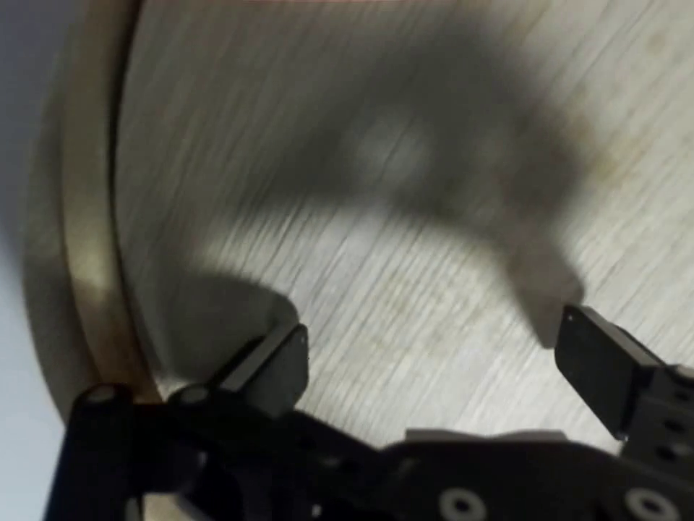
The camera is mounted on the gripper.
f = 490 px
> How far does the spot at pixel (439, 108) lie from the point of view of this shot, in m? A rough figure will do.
Estimated at 0.14 m.
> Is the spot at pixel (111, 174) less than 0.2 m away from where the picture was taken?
yes
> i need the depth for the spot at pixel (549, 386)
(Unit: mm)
164 mm, roughly.
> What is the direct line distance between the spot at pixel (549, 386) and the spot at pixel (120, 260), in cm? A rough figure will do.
Just about 14 cm.
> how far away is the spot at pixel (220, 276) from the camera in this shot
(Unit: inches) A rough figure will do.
Close to 5 in.
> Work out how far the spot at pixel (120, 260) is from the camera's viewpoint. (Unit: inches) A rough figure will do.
Close to 5 in.
